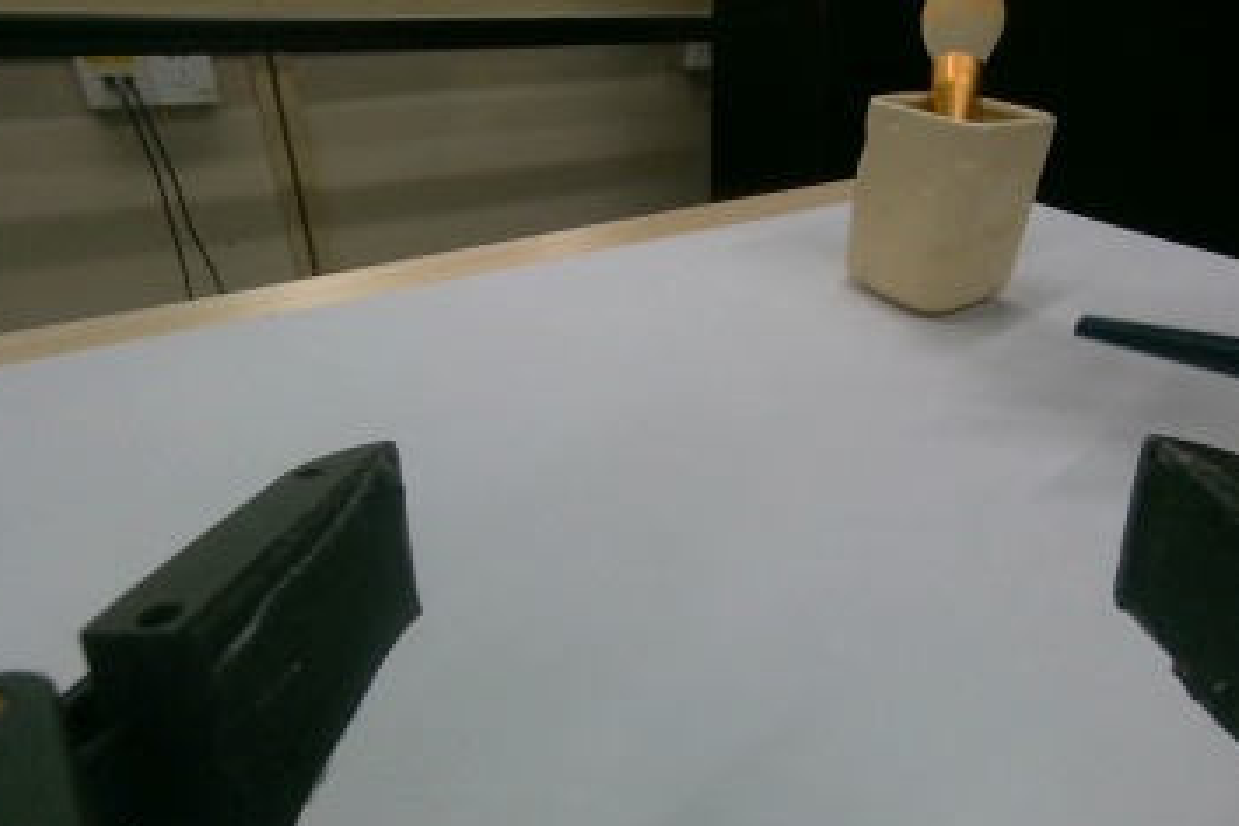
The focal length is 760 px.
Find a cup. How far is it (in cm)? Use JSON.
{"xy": [953, 197], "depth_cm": 39.7}
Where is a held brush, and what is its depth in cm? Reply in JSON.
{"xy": [1177, 344], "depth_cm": 31.0}
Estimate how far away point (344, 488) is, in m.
0.08
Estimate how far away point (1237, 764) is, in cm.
20.1
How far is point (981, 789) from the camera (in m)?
0.19
